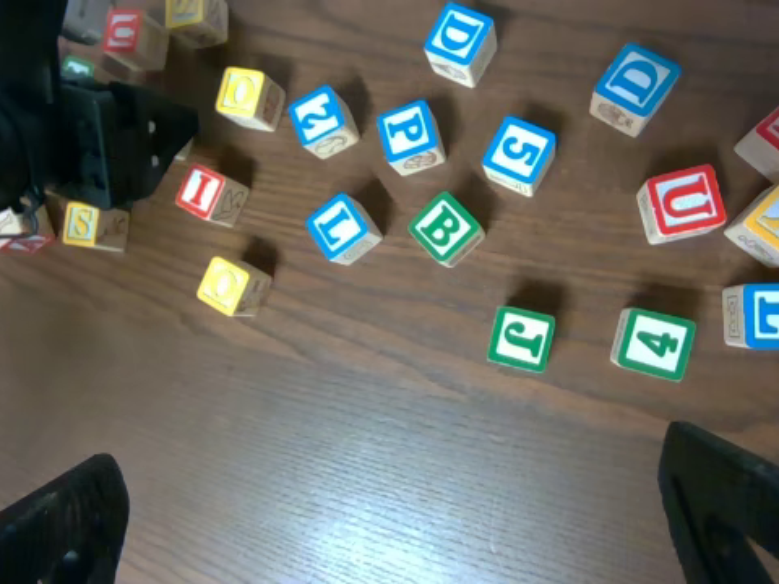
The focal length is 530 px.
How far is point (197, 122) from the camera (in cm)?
36.3
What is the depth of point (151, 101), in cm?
30.9
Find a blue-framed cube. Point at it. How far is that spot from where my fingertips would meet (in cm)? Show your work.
Where the fingertips would meet: pixel (373, 482), depth ≈ 9.5 cm
Blue-framed cube: pixel (778, 317), depth ≈ 24.1 cm
Forward = object depth − fingertip depth = 24.1 − 9.5 = 14.6 cm
Right of the fingertips ≈ 18.7 cm
Down from the fingertips ≈ -2.2 cm
Total distance = √(forward² + right² + down²) = √(14.6² + 18.7² + (-2.2)²) = 23.8 cm
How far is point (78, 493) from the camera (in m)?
0.082
